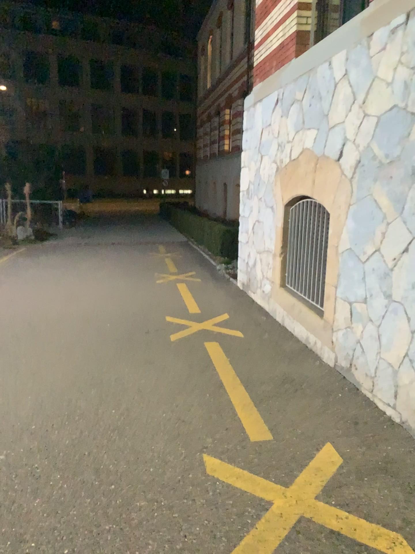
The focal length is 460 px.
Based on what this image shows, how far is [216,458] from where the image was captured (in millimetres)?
2707

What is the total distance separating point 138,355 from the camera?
4.50 m

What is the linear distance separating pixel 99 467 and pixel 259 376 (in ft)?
5.59

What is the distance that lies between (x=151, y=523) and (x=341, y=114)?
320 cm

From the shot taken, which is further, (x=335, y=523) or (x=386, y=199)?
(x=386, y=199)

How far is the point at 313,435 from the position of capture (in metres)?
2.96

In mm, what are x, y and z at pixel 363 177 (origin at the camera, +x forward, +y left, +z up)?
(3436, -1166, 695)

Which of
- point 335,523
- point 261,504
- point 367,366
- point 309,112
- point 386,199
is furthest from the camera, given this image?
point 309,112

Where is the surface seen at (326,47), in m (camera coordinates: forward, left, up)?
(3.96, -1.03, 1.91)

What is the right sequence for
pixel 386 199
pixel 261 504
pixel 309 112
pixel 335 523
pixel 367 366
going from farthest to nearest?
pixel 309 112
pixel 367 366
pixel 386 199
pixel 261 504
pixel 335 523

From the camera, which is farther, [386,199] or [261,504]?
[386,199]

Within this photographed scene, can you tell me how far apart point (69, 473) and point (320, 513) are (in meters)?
1.40

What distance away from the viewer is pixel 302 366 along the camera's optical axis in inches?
164

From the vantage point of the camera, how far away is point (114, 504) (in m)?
2.32

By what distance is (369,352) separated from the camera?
341 centimetres

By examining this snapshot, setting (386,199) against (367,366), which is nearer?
(386,199)

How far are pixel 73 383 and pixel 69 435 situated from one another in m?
0.86

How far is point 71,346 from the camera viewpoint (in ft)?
15.3

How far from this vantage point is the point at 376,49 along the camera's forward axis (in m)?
3.09

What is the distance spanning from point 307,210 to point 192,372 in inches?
80.4

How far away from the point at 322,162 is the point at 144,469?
3.02 metres

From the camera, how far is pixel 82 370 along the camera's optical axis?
161 inches

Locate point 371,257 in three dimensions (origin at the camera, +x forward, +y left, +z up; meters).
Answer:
(3.34, -1.20, 0.10)
